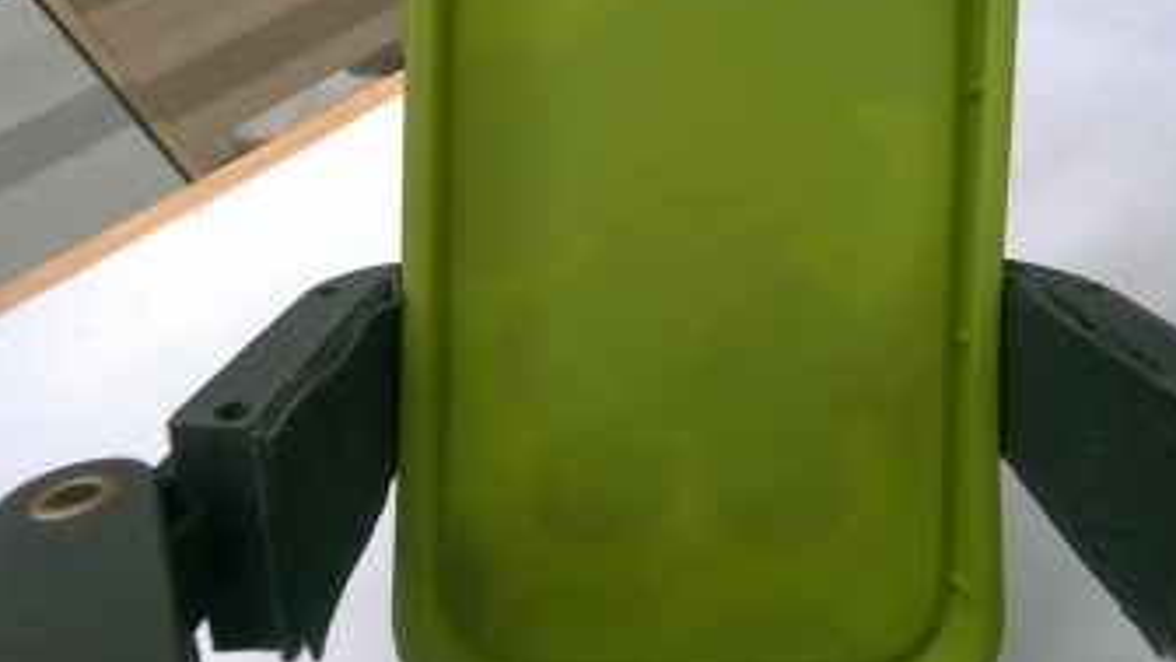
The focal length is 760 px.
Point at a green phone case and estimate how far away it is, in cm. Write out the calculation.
Pixel: (715, 12)
Endpoints: (409, 257), (1000, 267)
Size in pixels = √((1000 − 409)² + (267 − 257)²) = 591 px
True size ≈ 7.0 cm
Depth = focal length × true size ÷ size in pixels = 760 × 7.0 ÷ 591 = 9.0 cm
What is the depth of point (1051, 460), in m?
0.08
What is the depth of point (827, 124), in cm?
9.5
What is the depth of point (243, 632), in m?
0.06
